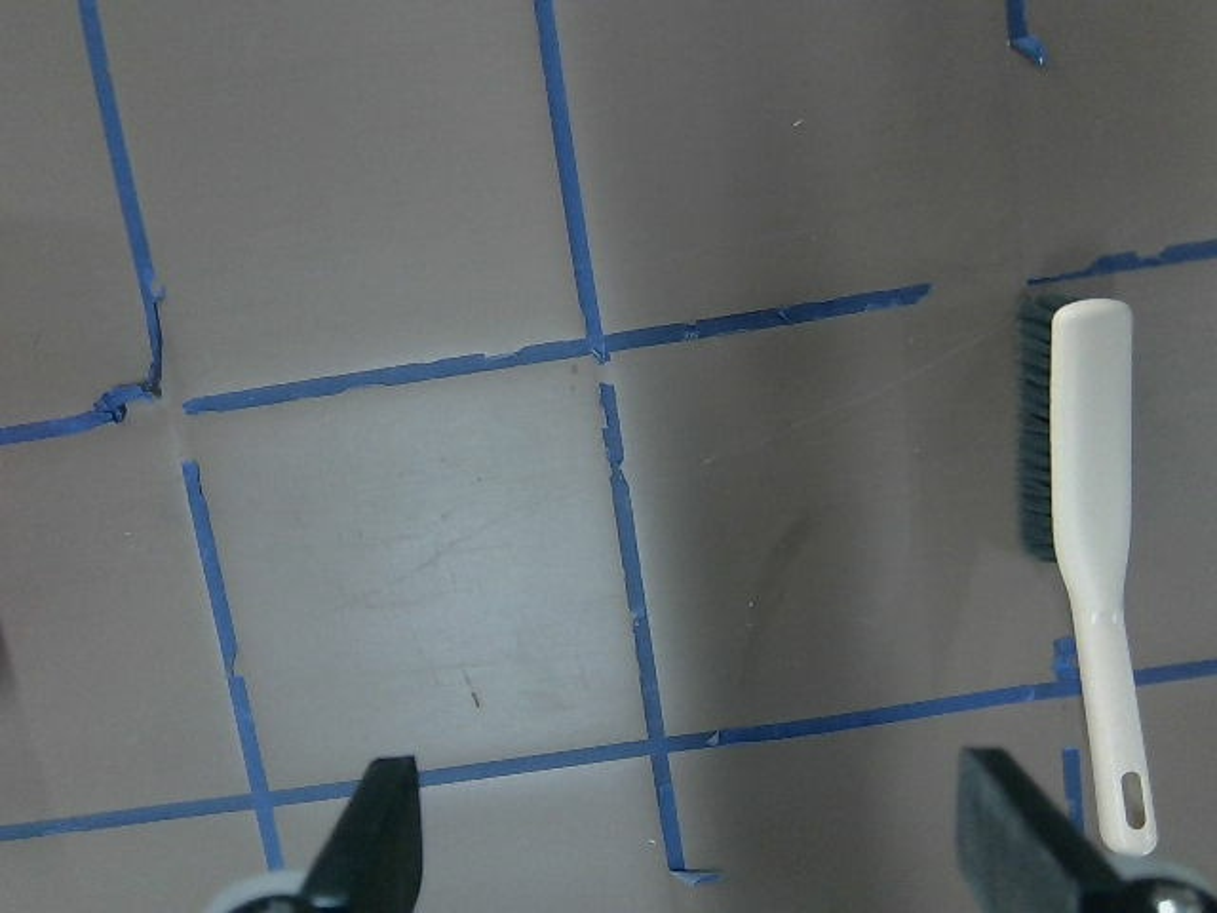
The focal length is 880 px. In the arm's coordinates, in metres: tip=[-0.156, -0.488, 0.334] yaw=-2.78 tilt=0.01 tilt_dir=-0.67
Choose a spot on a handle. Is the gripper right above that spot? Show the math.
Handle: pixel (1113, 718)
Where the gripper would land: (644, 499)
Error right in the picture ~ 0.234 m
Error up in the picture ~ -0.107 m
Picture right, in the arm's axes = (cos(yaw), sin(yaw)) = (cos(-2.78), sin(-2.78)) = (-0.935, -0.354)
Picture up, in the arm's axes = (-sin(yaw), cos(yaw)) = (0.354, -0.935)
Move = error right * picture right + error up * picture up = 0.234 * (-0.935, -0.354) + (-0.107) * (0.354, -0.935) = (-0.257, 0.017) m
Target = tip + move = (-0.156, -0.488) + (-0.257, 0.017) = (-0.413, -0.471) m
Length of the move = sqrt((-0.257)**2 + 0.017**2) = 0.258 m
Lined up (within 0.02 m)? 0.258 >= 0.02, so no
